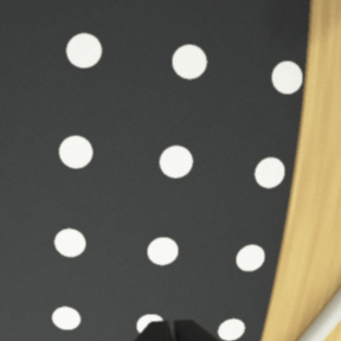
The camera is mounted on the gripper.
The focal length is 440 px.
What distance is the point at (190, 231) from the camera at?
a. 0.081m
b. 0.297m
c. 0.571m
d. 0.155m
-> d.
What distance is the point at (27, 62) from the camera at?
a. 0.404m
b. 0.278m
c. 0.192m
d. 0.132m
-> d.
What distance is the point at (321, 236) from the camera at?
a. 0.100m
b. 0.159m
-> b.
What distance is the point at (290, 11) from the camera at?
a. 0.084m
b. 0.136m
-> b.
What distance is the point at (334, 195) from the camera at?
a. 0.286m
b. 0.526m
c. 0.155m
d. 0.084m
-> c.
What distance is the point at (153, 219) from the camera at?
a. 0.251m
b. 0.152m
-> b.
